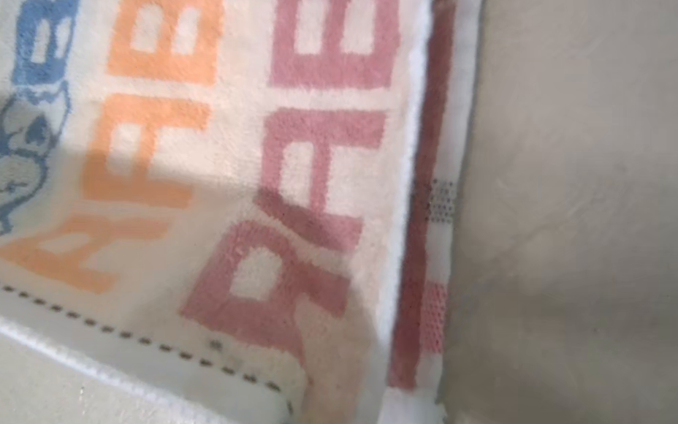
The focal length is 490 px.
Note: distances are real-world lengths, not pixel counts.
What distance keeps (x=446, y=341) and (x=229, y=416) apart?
0.064 metres

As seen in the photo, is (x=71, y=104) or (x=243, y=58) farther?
(x=71, y=104)

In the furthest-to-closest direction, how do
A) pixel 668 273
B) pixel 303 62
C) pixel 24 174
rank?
pixel 24 174, pixel 303 62, pixel 668 273

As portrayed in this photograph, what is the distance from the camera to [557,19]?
0.436 feet

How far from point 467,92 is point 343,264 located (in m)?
0.055

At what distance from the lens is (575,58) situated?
131 millimetres

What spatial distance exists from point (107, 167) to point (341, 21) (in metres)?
0.092

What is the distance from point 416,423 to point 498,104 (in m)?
0.081

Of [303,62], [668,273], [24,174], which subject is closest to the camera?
[668,273]

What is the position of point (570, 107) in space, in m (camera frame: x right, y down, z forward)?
(0.057, -0.025, 0.131)

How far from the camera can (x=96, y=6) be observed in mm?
170

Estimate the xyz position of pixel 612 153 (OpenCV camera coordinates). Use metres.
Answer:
(0.064, -0.013, 0.127)

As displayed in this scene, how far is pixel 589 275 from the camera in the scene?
127 millimetres

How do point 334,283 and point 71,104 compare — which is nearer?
point 334,283

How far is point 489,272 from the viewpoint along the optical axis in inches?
5.28

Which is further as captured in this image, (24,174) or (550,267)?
(24,174)

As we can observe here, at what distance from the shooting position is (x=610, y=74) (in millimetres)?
128

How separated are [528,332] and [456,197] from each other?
1.41 inches

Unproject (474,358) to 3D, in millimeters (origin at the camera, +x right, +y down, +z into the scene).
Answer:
(34, 35, 134)

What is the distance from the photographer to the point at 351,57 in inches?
5.44

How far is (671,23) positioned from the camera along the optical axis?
12.5 centimetres

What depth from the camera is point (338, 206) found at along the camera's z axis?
136mm

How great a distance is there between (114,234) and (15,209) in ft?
0.139
